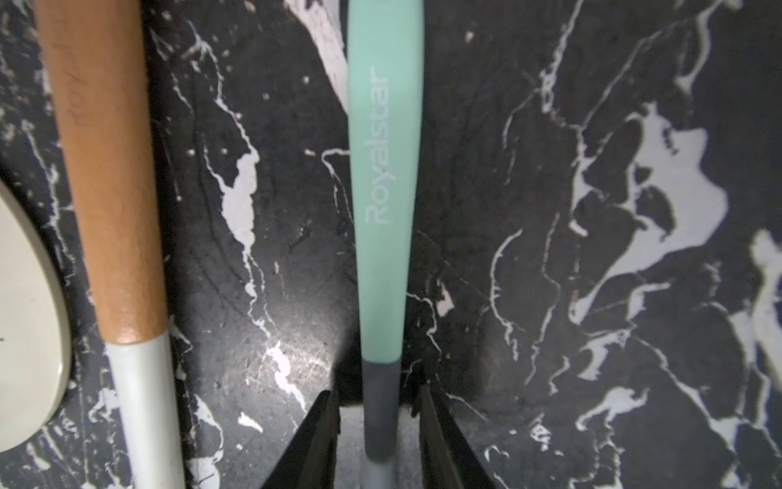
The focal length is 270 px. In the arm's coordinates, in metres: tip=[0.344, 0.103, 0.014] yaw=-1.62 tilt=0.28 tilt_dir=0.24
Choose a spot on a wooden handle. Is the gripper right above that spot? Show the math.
Wooden handle: pixel (88, 31)
Spot straight below the gripper: (381, 403)
Error right in the picture ~ -0.070 m
Error up in the picture ~ 0.104 m
Picture right, in the arm's axes = (cos(yaw), sin(yaw)) = (cos(-1.62), sin(-1.62)) = (-0.049, -0.999)
Picture up, in the arm's axes = (-sin(yaw), cos(yaw)) = (0.999, -0.049)
Move = error right * picture right + error up * picture up = -0.070 * (-0.049, -0.999) + 0.104 * (0.999, -0.049) = (0.107, 0.065) m
New position = tip + move = (0.344, 0.103) + (0.107, 0.065) = (0.451, 0.168) m
Length of the move = sqrt(0.107**2 + 0.065**2) = 0.125 m
Lined up (within 0.02 m)? 0.125 >= 0.02, so no
